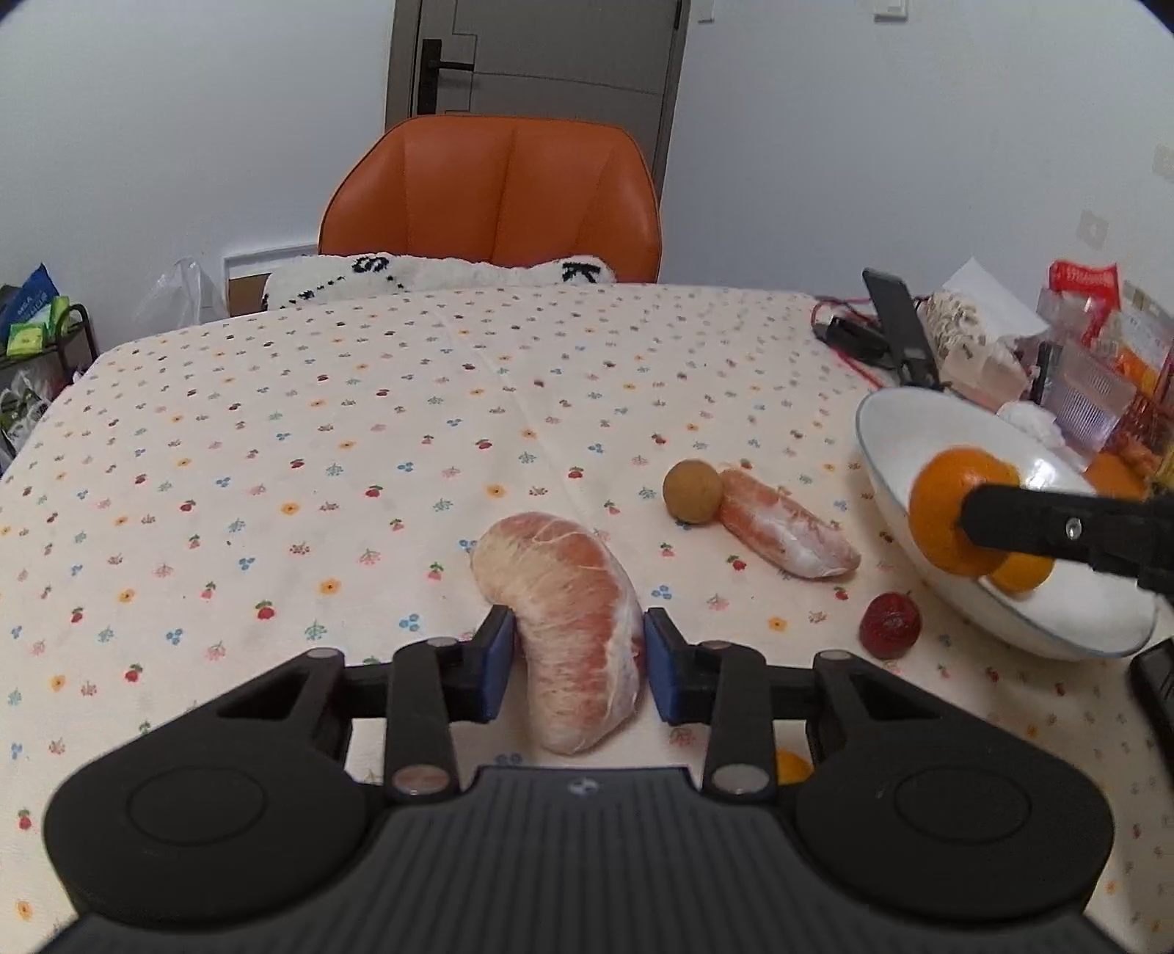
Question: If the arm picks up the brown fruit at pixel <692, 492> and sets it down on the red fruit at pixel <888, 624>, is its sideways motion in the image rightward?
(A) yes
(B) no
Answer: A

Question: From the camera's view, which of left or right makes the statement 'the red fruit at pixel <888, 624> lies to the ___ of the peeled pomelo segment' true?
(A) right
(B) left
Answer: A

